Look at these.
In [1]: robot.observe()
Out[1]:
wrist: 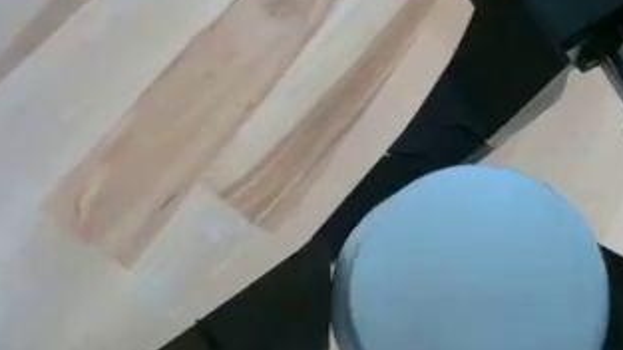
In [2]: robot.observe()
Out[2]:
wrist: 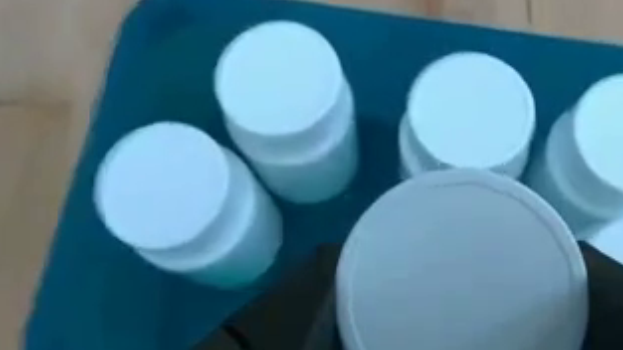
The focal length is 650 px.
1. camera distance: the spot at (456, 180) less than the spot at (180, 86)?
yes
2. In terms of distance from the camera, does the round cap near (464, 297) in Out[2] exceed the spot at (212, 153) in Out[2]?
no
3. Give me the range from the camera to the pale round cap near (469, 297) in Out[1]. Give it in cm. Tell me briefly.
The depth is 8.6 centimetres.
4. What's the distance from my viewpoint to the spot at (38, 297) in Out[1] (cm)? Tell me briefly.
27.0 centimetres, roughly.
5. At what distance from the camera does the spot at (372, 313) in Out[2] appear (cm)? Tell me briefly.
Close to 8.8 centimetres.
